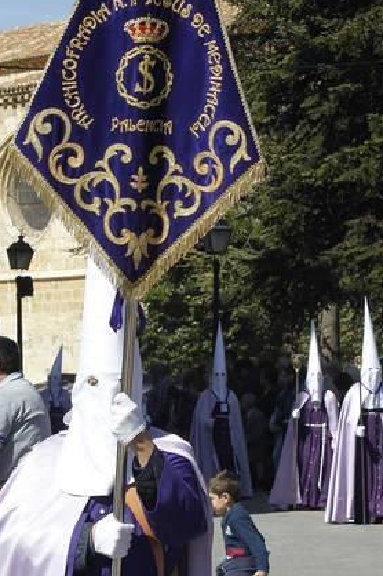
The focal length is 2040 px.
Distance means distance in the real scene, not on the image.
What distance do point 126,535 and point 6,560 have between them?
0.53m

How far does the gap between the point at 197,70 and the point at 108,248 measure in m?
0.61

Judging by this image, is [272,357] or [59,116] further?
[272,357]

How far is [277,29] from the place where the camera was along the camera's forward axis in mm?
29750

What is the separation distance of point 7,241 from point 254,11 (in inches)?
583

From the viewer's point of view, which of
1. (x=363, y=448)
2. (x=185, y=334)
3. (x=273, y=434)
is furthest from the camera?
(x=185, y=334)

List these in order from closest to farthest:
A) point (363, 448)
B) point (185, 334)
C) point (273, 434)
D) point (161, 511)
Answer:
point (161, 511) < point (363, 448) < point (273, 434) < point (185, 334)

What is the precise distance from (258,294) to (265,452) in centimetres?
460

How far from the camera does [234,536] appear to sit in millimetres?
11831

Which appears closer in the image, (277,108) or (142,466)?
(142,466)

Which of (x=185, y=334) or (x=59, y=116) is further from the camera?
(x=185, y=334)

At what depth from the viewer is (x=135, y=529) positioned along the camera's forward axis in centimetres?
604

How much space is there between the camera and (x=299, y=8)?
29.3 metres

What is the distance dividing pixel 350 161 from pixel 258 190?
1568mm

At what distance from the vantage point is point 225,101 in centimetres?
618

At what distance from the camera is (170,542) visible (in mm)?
6067

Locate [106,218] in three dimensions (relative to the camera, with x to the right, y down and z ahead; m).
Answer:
(-0.26, -0.21, 6.16)

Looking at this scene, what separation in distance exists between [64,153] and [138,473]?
99 centimetres

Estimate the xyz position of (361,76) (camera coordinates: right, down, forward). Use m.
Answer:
(2.41, -3.00, 28.98)

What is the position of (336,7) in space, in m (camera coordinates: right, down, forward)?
(2.11, -4.08, 29.74)

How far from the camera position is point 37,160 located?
6126mm

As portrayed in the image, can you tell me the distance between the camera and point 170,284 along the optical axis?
37.8 metres

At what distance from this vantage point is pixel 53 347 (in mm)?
42073
